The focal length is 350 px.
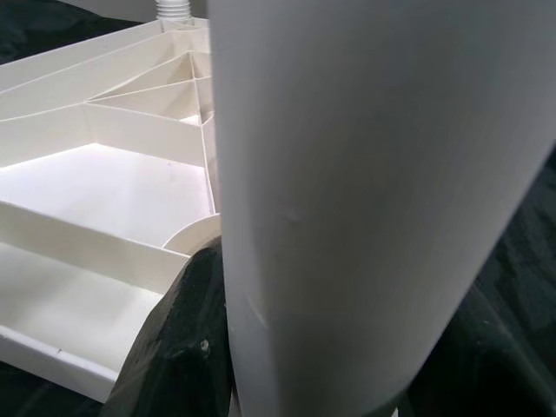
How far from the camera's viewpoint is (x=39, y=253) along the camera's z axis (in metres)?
0.187

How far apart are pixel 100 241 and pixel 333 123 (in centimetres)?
15.1

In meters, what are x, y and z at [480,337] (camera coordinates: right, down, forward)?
(0.034, 0.022, 0.058)

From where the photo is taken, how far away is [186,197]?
0.757 feet

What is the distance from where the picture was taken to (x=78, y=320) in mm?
160

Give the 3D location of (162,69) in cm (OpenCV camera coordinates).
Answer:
(-10.3, -12.1, 31.8)

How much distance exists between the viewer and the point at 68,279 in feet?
0.579

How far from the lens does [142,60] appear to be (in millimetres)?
347

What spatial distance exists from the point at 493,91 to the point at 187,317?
0.057m

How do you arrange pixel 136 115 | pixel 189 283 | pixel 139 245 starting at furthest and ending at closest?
pixel 136 115
pixel 139 245
pixel 189 283

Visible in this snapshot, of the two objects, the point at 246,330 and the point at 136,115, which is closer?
the point at 246,330

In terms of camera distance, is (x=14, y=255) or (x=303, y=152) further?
(x=14, y=255)

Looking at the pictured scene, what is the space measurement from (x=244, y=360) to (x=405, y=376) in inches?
1.10

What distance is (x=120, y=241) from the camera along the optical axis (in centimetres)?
16.1

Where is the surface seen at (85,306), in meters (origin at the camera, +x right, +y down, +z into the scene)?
(-0.090, 0.048, 0.165)

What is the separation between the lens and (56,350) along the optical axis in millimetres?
120

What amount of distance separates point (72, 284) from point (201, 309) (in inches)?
5.73

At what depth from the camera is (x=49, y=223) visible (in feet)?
0.561

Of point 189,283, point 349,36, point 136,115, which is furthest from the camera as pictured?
point 136,115

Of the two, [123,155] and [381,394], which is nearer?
[381,394]

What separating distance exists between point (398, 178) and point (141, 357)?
5.0 cm

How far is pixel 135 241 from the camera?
0.158 m
